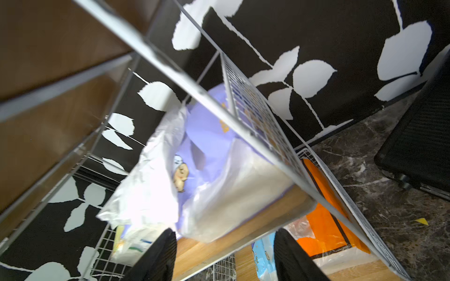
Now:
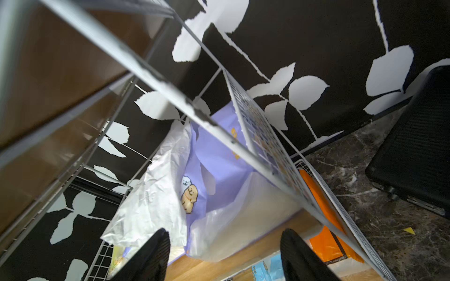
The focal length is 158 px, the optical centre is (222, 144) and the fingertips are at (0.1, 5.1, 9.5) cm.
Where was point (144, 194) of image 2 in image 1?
[138, 174]
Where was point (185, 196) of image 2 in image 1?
[176, 174]
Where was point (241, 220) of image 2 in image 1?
[229, 196]
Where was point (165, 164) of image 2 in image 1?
[158, 145]
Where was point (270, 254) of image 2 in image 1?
[262, 233]
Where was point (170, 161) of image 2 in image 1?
[163, 141]
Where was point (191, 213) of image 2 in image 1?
[182, 192]
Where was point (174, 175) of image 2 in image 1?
[166, 154]
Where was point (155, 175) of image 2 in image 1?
[149, 156]
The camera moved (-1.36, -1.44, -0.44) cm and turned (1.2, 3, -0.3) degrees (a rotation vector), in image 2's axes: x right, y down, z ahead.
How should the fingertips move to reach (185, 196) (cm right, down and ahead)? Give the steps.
Match in image 1: (176, 174)
Lens distortion: small
With the camera's turn undone = (176, 174) rotated by (-1.2, -3, 0.3) degrees = (166, 178)
Parallax in x = 166 − 185 = -19 px
Pixels from centre = 166 − 222 = -56 px
Depth = (focal length × move right − pixels from centre × move ahead) ÷ parallax = (158 × (-1.36) − (-56) × (-0.44)) ÷ (-19) = (-214.88 − 24.64) ÷ (-19) = -239.52 ÷ (-19) = 12.6 cm
Right of the camera ≈ -3.0 cm
Down from the camera ≈ 3.9 cm
From the fingertips = (right, down, depth) − fingertips = (-3.0, 3.9, 12.6) − (0.1, 5.1, 9.5) = (-3.1, -1.2, 3.1) cm
If I closed now, would that point be between the fingertips? no
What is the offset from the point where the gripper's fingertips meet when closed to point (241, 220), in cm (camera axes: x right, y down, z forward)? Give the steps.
Match in image 1: (229, 196)
Lens distortion: small
With the camera's turn undone = (229, 196) rotated by (-1.2, -3, 0.3) degrees = (220, 200)
Parallax in x = 220 − 241 = -21 px
Pixels from centre = 220 − 222 = -2 px
Depth = (focal length × move right − pixels from centre × move ahead) ÷ parallax = (158 × (-1.36) − (-2) × (-0.44)) ÷ (-21) = (-214.88 − 0.88) ÷ (-21) = -215.76 ÷ (-21) = 10.3 cm
Right of the camera ≈ 1.2 cm
Down from the camera ≈ 4.6 cm
From the fingertips = (right, down, depth) − fingertips = (1.2, 4.6, 10.3) − (0.1, 5.1, 9.5) = (1.1, -0.5, 0.8) cm
If I closed now, would that point be between the fingertips? maybe
